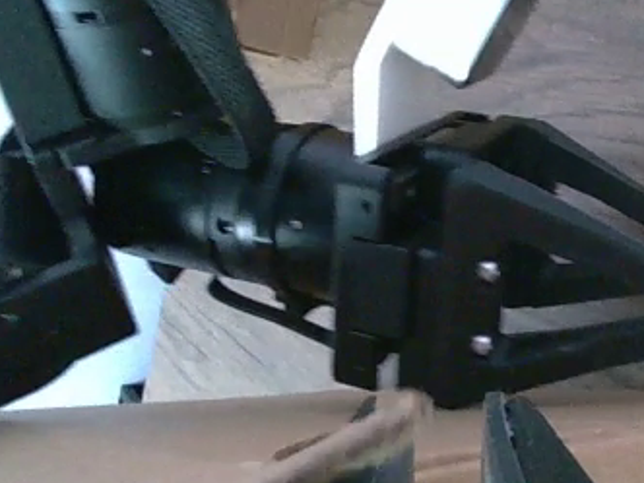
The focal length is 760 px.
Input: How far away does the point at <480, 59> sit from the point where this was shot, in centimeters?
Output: Somewhere near 20.0 centimeters.
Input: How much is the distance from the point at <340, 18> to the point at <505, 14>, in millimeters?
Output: 280 millimeters
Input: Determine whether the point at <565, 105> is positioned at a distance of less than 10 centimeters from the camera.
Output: No
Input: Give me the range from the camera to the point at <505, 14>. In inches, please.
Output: 7.6 inches, roughly.
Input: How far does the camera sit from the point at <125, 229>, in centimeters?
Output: Roughly 26.6 centimeters from the viewpoint.
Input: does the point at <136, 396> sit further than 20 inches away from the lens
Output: Yes
